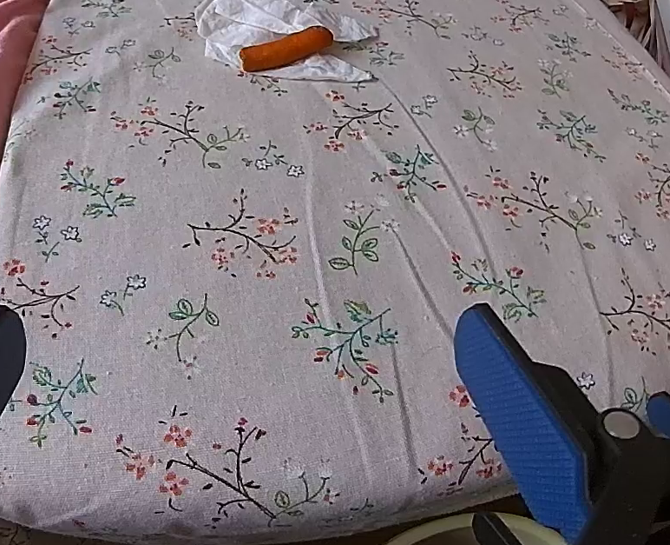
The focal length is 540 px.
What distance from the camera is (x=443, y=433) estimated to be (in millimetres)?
209

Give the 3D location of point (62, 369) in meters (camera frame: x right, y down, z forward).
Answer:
(-0.111, 0.045, 0.202)

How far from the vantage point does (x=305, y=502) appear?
195 millimetres

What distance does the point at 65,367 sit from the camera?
0.667 feet

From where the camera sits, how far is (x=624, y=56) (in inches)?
14.79

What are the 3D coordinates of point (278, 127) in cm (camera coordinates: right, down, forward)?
(-3.2, -8.2, 29.6)

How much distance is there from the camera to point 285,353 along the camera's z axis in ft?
0.73

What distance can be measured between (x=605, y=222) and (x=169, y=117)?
0.26 m

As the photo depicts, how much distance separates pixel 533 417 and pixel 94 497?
166 mm

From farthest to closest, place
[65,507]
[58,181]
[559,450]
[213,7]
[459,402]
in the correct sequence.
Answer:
[213,7] > [58,181] > [459,402] > [65,507] > [559,450]

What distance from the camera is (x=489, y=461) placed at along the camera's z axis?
0.678ft

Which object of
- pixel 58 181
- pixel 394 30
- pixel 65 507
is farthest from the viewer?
pixel 394 30

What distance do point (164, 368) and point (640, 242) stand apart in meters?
0.26

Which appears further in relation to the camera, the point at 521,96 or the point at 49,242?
the point at 521,96

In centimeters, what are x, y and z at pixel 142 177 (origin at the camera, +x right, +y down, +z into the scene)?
(-10.0, -4.8, 26.5)

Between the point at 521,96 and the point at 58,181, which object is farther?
the point at 521,96

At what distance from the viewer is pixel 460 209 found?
277 mm

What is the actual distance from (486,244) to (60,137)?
242 millimetres

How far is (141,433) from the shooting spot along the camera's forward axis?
19.4cm

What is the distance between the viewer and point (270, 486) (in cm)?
19.2

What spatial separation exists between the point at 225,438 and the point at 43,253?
12.5 centimetres

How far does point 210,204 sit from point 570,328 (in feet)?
0.62

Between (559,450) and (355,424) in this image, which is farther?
(355,424)
